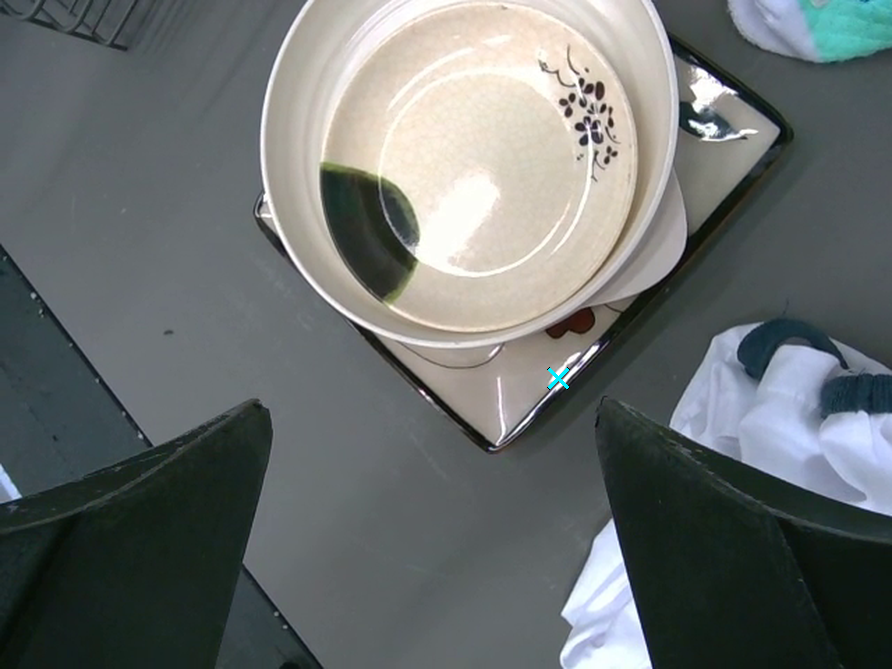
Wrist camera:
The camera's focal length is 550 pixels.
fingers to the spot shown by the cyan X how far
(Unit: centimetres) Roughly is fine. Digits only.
14
